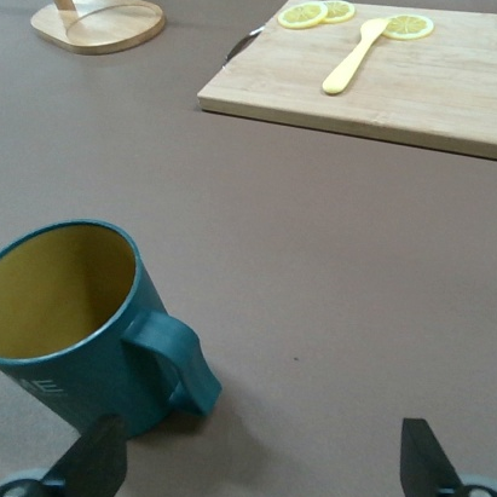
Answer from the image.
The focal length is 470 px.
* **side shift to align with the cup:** left 120 mm
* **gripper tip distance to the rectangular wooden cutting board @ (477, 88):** 388 mm
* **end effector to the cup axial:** 102 mm
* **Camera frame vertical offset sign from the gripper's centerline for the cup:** up
